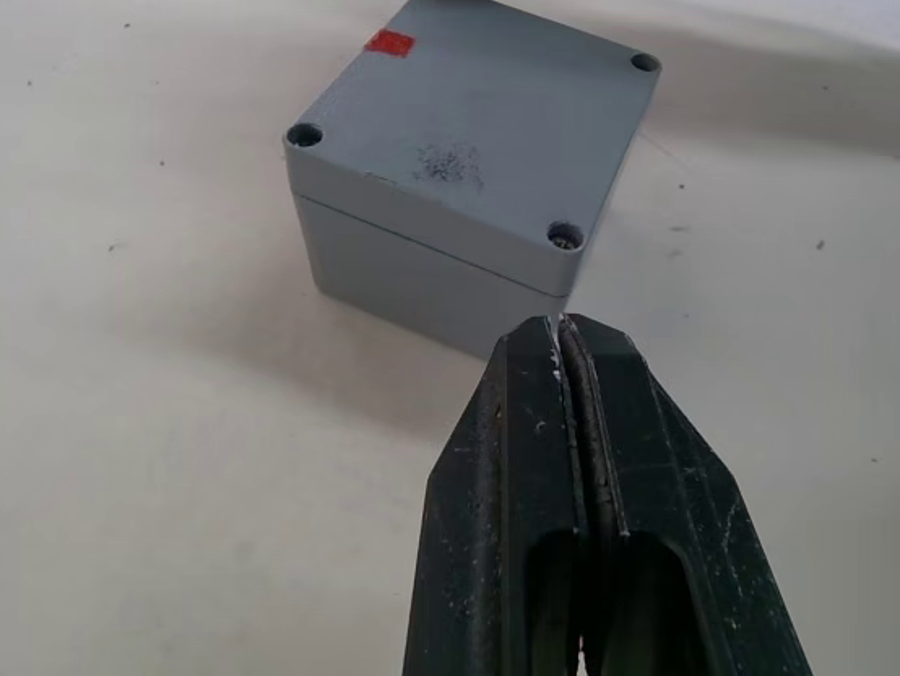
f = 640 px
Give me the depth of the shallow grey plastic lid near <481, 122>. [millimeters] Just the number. 151
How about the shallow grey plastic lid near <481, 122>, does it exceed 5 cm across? Yes
